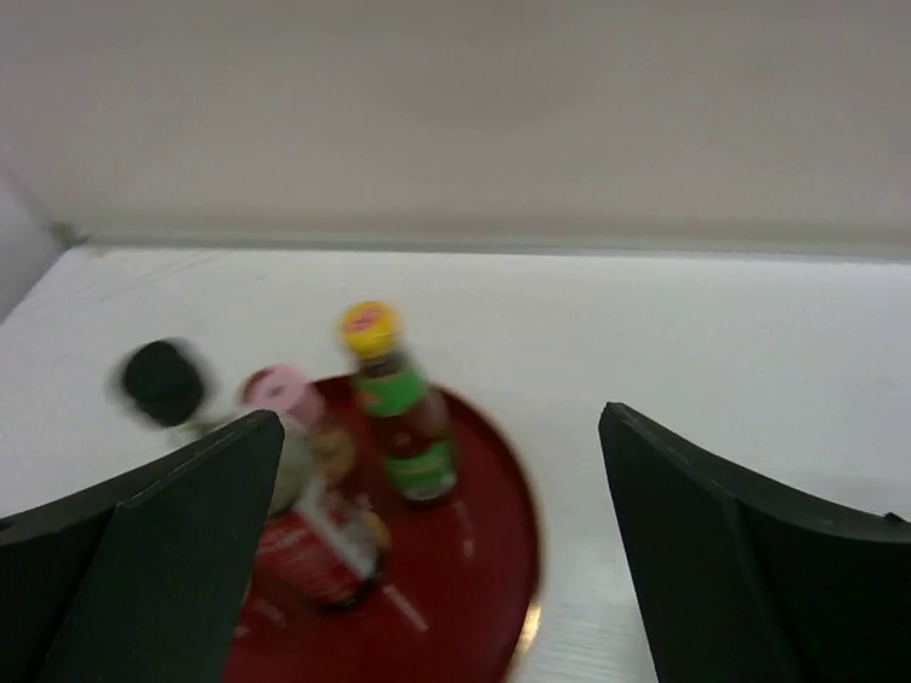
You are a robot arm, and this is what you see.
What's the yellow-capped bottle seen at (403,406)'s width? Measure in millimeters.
44 millimeters

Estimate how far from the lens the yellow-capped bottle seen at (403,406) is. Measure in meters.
0.332 meters

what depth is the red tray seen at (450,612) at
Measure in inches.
14.9 inches

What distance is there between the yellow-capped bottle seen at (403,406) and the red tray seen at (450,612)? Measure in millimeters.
155 millimeters

